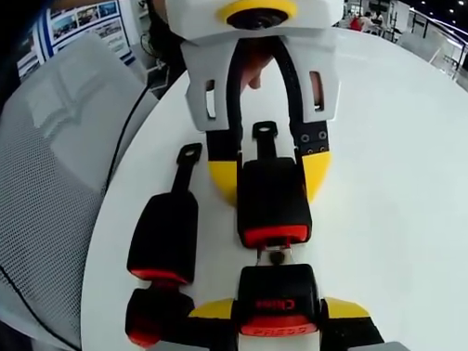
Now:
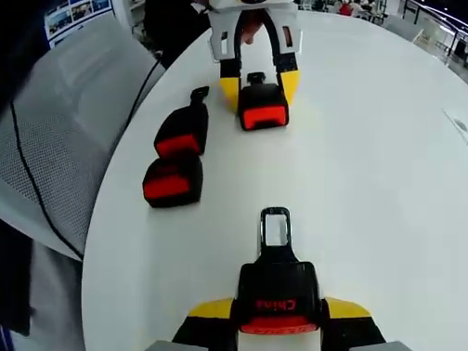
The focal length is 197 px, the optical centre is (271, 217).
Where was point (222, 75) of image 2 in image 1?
[211, 156]
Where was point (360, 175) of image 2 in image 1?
[392, 315]
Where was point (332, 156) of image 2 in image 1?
[364, 290]
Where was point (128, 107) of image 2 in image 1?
[109, 158]
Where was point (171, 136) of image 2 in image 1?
[146, 262]
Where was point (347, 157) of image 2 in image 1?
[382, 288]
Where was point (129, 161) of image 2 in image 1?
[109, 254]
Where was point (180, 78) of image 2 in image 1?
[171, 118]
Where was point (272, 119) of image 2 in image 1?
[289, 235]
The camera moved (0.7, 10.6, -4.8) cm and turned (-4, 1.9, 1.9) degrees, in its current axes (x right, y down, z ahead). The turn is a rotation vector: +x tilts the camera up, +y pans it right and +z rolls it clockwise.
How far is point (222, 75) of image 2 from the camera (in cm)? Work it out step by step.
In image 1: (211, 156)
Lens distortion: too large to triangulate
Depth ≈ 17.4 cm
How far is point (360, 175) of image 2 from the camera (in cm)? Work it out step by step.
In image 1: (392, 315)
Lens distortion: too large to triangulate
Depth ≈ 17.5 cm
